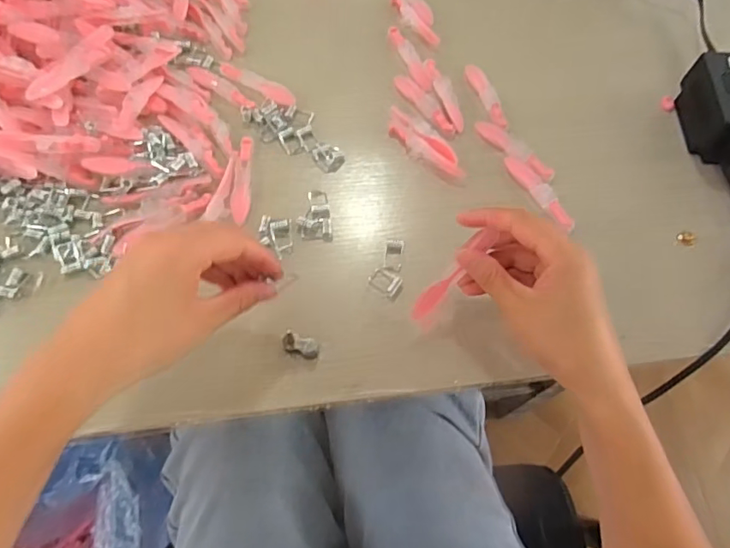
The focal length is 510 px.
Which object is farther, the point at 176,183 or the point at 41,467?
the point at 176,183

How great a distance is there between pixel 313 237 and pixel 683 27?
393 mm

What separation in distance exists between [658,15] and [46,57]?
54.6 centimetres

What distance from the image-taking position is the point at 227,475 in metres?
0.38

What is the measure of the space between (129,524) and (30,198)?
1.380ft

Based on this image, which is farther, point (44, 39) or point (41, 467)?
point (44, 39)

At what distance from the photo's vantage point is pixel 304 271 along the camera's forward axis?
0.38 metres

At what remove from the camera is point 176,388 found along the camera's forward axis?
13.56 inches

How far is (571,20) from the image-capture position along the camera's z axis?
0.50 m

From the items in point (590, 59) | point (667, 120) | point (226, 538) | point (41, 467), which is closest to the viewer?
point (41, 467)

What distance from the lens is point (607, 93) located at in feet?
1.49

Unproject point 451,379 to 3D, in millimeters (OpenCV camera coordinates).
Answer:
(59, 70, 345)

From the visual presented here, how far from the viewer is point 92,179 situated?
0.41m

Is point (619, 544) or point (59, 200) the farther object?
point (59, 200)

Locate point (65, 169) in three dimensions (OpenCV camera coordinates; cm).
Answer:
(-22.6, -8.0, 40.1)

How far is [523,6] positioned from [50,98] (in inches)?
17.50

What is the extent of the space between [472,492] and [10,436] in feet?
1.00

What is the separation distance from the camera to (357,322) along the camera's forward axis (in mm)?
363

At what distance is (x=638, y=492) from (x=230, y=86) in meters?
0.43

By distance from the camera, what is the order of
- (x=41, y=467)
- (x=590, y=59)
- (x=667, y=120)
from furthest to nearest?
(x=590, y=59), (x=667, y=120), (x=41, y=467)

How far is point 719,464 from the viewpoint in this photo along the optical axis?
0.99 metres

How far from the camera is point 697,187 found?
0.39 metres

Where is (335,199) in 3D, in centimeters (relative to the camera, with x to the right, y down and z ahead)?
(-2.2, -5.9, 40.3)
